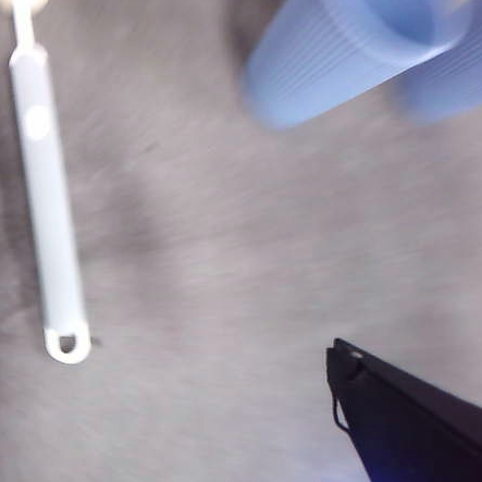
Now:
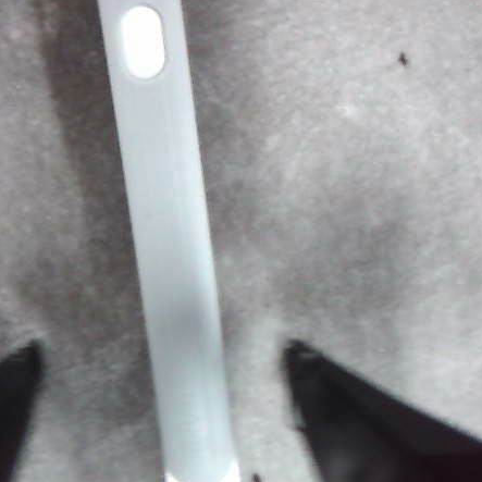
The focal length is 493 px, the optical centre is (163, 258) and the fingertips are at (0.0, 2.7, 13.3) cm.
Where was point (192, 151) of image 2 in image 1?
[59, 172]
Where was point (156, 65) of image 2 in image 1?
[43, 133]
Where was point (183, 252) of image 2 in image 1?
[57, 216]
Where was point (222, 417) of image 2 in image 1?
[77, 293]
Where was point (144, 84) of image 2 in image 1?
[37, 140]
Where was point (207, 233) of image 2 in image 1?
[66, 209]
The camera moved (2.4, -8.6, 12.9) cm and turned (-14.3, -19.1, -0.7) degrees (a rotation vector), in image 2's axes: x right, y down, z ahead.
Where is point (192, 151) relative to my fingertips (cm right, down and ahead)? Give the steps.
In image 1: (59, 172)
Lens distortion: small
Corrected for the turn = (59, 172) rotated by (14.3, 19.1, 0.7) degrees = (226, 37)
Parallax in y = 37 - 151 = -114 px
Pixels from centre = 37 - 258 = -221 px
Depth = (focal length × move down - pixels from centre × move ahead) / parallax = (493 × (-8.6) - (-221) × 12.9) / (-114) = (-4239.8 - (-2850.9)) / (-114) = -1388.9 / (-114) = 12.2 cm
Right of the camera = (x - centre x) × depth / focal length = (192 - 163) × 12.2 / 493 = 0.7 cm
Down from the camera = (y - centre y) × depth / focal length = (151 - 258) × 12.2 / 493 = -2.6 cm
From the fingertips = (right, down, depth) - fingertips = (0.7, -2.6, 12.2) - (0.0, 2.7, 13.3) = (0.7, -5.3, -1.1) cm
Would the fingertips close on that exact spot? no
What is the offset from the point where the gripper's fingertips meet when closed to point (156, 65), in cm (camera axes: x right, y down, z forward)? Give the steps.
In image 1: (43, 133)
Lens distortion: small
Corrected for the turn = (43, 133) rotated by (14.3, 19.1, 0.7) degrees = (210, -6)
Parallax in y = -6 - 65 = -71 px
Pixels from centre = -6 - 258 = -264 px
Depth = (focal length × move down - pixels from centre × move ahead) / parallax = (493 × (-8.6) - (-264) × 12.9) / (-71) = (-4239.8 - (-3405.6)) / (-71) = -834.2 / (-71) = 11.7 cm
Right of the camera = (x - centre x) × depth / focal length = (156 - 163) × 11.7 / 493 = -0.2 cm
Down from the camera = (y - centre y) × depth / focal length = (65 - 258) × 11.7 / 493 = -4.6 cm
From the fingertips = (right, down, depth) - fingertips = (-0.2, -4.6, 11.7) - (0.0, 2.7, 13.3) = (-0.2, -7.3, -1.6) cm
Would the fingertips close on that exact spot? no
